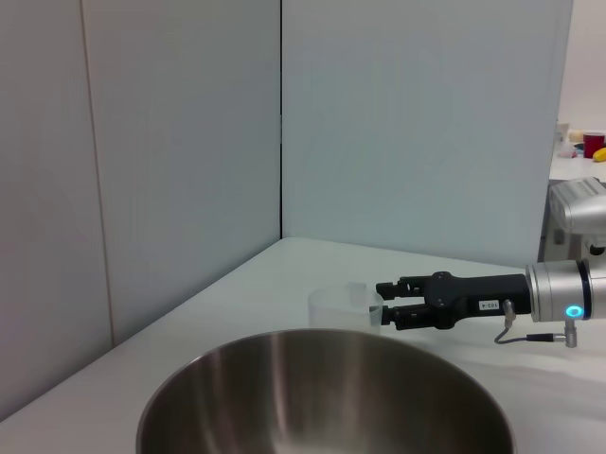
### In this picture, how far from the camera is pixel <437, 425>, in millimetres?
The depth is 399 millimeters.

### In this picture, how far from the camera is pixel <336, 369>, in millimetres?
The depth is 445 millimeters.

### In this picture, how far from the camera is pixel <525, 393>, in millimetres?
The depth is 527 millimeters.

### In this picture, how far from the camera is pixel <318, 218>, in millimetres?
The depth is 932 millimeters.

### In this picture, how far from the camera is pixel <181, 235>, in millimetres?
The depth is 701 millimeters.

### In this picture, how far from the camera is pixel <422, 104>, in millimetres?
The depth is 810 millimeters.

